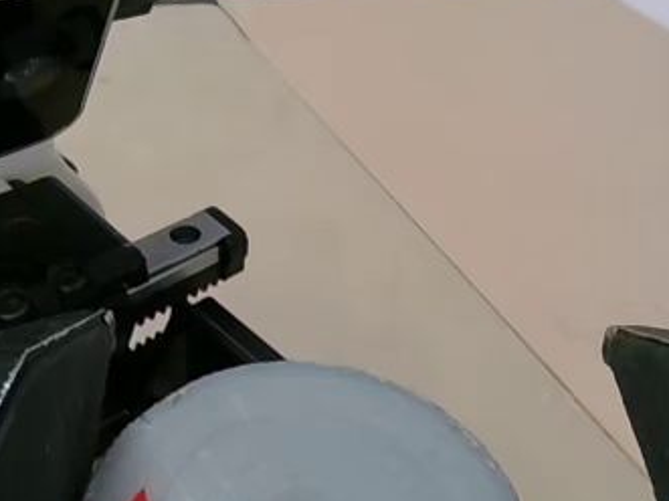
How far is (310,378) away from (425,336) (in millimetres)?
303

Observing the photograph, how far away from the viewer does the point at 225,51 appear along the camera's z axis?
1.964 feet

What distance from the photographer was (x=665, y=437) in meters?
0.09

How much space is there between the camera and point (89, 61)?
0.12 m

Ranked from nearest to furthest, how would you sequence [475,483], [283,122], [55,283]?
[475,483]
[55,283]
[283,122]

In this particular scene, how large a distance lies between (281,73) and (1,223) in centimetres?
46.2

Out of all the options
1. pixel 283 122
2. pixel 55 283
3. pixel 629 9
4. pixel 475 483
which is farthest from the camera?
pixel 629 9

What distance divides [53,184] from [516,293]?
1.057 ft

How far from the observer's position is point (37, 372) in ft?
0.24

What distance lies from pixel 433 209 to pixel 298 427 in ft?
1.31

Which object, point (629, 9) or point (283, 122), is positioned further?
point (629, 9)

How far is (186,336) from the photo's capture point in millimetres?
160

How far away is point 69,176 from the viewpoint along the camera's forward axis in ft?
0.52

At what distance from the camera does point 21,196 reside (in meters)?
0.14

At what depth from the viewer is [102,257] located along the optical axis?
141mm

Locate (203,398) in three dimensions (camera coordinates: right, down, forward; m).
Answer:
(-0.015, 0.018, 0.093)

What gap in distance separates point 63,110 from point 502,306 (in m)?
0.32

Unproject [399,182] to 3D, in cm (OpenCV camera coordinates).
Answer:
(4.0, -4.2, 49.8)

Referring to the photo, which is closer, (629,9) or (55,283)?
(55,283)

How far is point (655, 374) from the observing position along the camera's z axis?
0.09 metres

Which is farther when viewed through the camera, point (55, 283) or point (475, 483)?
point (55, 283)

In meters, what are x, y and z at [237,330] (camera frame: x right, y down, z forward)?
(-0.020, 0.016, 0.160)
